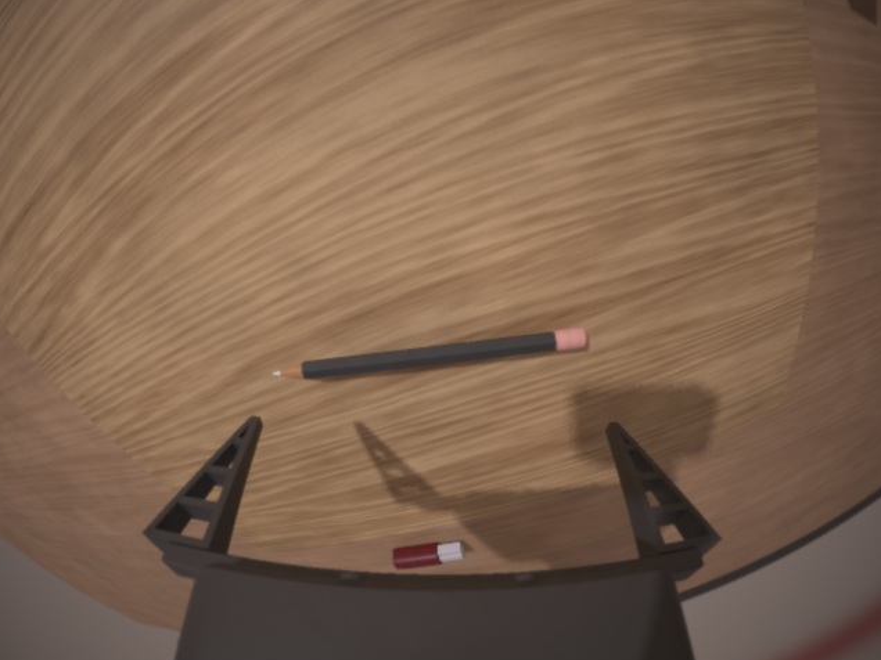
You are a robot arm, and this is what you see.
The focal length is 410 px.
Tell me the sideways distance I'd have to cover to line up with the spot at pixel 856,411. I need it in centimetres. No need to be exact. Use signs: + is right. +34
For alignment with the spot at pixel 737,527, what lateral step should the arm take (centimetres)? No need to be exact. Use signs: + is right. +30
Would the gripper have to move left or right to meet the spot at pixel 74,454? left
